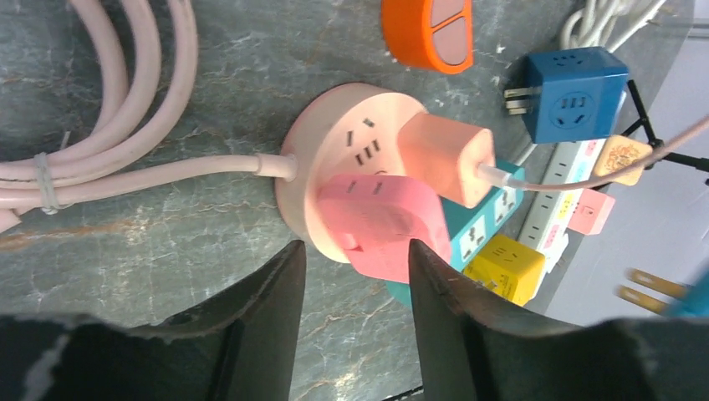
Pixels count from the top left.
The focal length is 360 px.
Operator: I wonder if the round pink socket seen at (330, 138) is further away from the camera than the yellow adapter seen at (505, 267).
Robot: No
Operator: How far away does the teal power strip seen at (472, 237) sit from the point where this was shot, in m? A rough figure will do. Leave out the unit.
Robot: 0.31
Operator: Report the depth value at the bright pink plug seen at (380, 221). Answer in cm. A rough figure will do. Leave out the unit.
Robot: 16
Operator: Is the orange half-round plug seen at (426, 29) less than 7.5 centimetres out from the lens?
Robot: No
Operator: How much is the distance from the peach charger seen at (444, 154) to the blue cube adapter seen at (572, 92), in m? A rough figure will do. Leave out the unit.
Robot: 0.16
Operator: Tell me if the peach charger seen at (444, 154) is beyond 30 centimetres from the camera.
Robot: No
